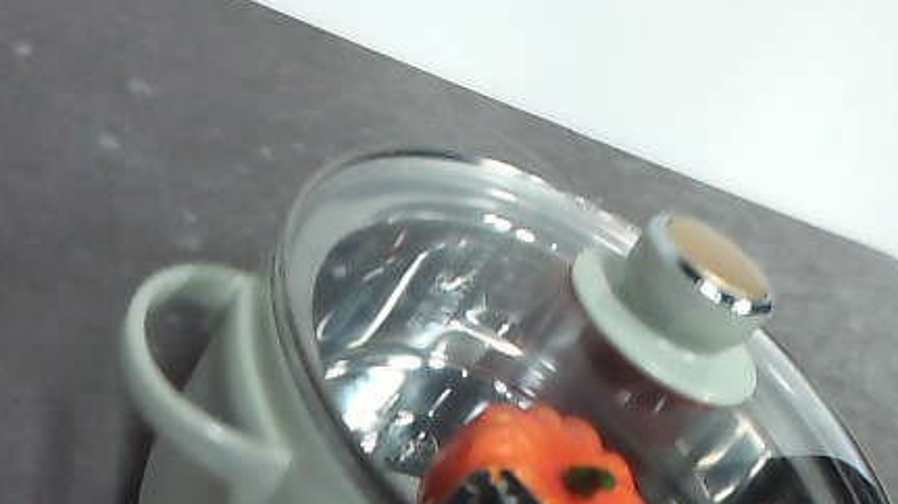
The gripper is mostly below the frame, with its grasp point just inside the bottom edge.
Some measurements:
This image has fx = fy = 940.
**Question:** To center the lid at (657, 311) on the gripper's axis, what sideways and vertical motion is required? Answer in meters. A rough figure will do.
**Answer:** Right 0.05 m / down 0.03 m

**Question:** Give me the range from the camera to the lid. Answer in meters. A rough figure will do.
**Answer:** ~0.28 m

